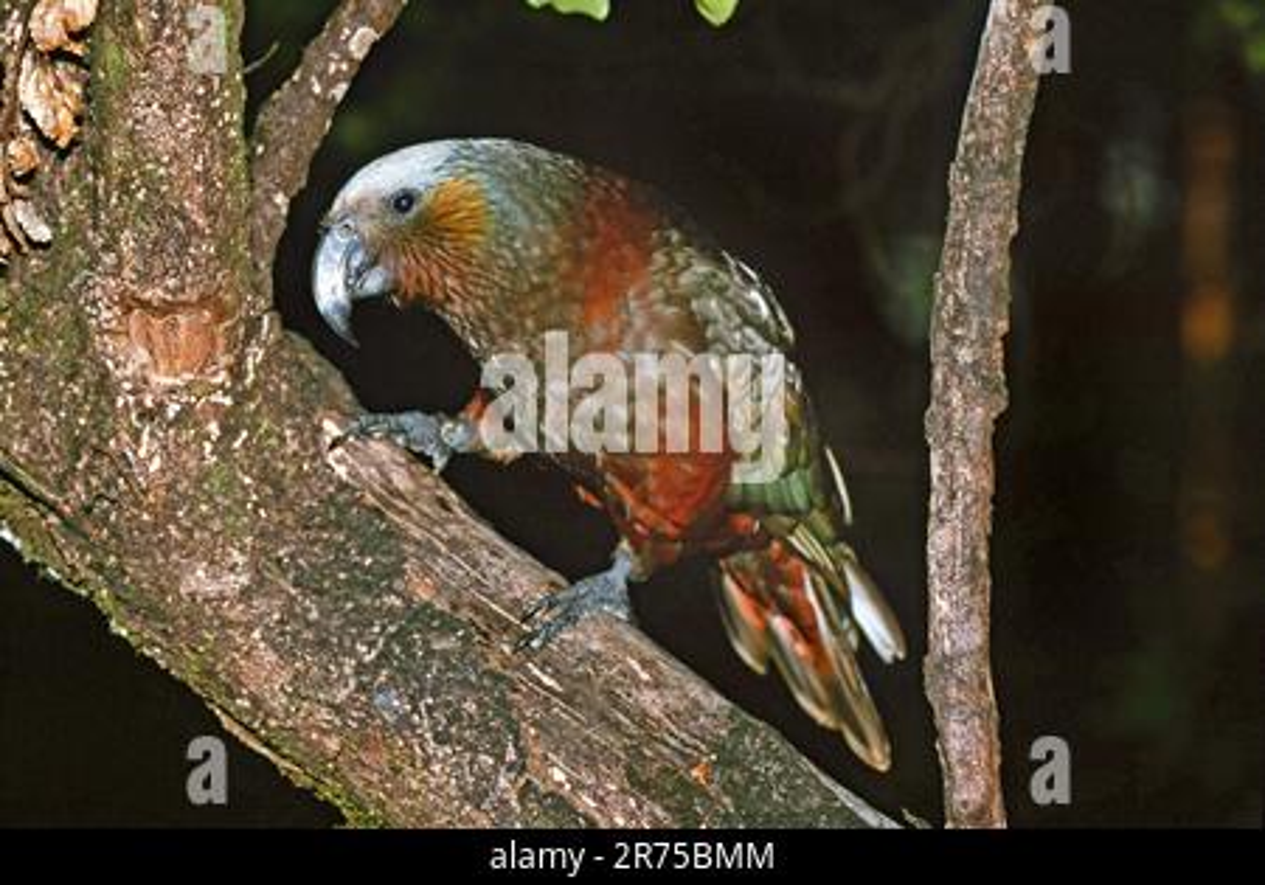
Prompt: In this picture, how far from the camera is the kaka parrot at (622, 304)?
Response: Roughly 1.23 metres

